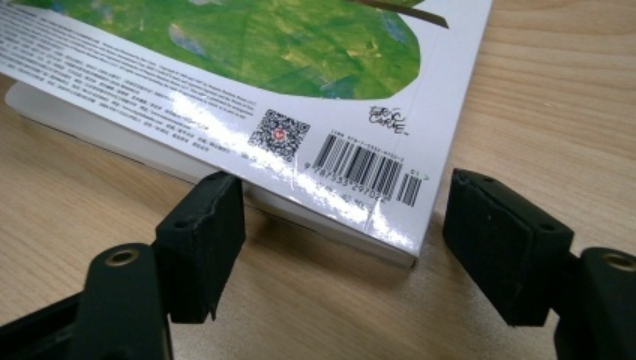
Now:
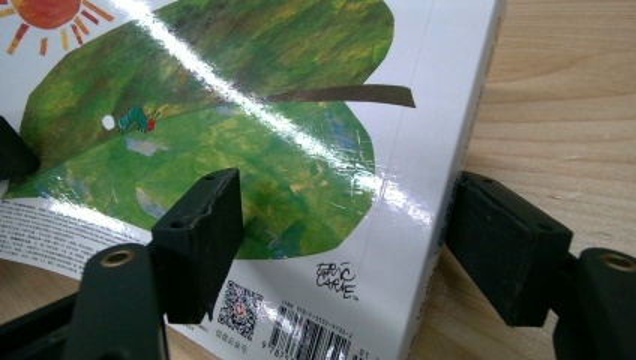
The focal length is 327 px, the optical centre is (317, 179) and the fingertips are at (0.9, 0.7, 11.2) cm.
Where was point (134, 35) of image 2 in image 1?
out of view
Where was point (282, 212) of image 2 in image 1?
[337, 66]
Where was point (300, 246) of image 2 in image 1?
[354, 92]
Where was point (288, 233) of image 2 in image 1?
[342, 81]
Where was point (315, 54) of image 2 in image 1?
out of view
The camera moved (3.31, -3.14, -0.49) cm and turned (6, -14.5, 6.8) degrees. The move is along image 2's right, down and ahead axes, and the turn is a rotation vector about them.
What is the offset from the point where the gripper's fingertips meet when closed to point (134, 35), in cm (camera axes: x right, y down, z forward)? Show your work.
Match in image 1: out of view, so can't triangulate
Depth ≈ 11.2 cm
Right of the camera = (x − centre x) × depth / focal length = (134 − 317) × 11.2 / 327 = -6.3 cm
Down from the camera = (y − centre y) × depth / focal length = (35 − 179) × 11.2 / 327 = -4.9 cm
From the fingertips = (right, down, depth) − fingertips = (-6.3, -4.9, 11.2) − (0.9, 0.7, 11.2) = (-7.2, -5.6, 0.0) cm
Between the fingers? no
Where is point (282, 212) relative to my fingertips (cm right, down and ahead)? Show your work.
Match in image 1: (337, 66)
Lens distortion: small
Without the rotation = (337, 66) rotated by (-6, 14.5, -6.8) degrees = (409, 93)
Parallax in x = 409 − 282 = 127 px
Pixels from centre = 409 − 317 = 92 px
Depth = (focal length × move right − pixels from centre × move ahead) / parallax = (327 × 3.31 − 92 × (-0.49)) / 127 = (1082.37 − (-45.08)) / 127 = 1127.45 / 127 = 8.9 cm
Right of the camera = (x − centre x) × depth / focal length = (282 − 317) × 8.9 / 327 = -1.0 cm
Down from the camera = (y − centre y) × depth / focal length = (212 − 179) × 8.9 / 327 = 0.9 cm
From the fingertips = (right, down, depth) − fingertips = (-1.0, 0.9, 8.9) − (0.9, 0.7, 11.2) = (-1.9, 0.2, -2.3) cm
Between the fingers? yes
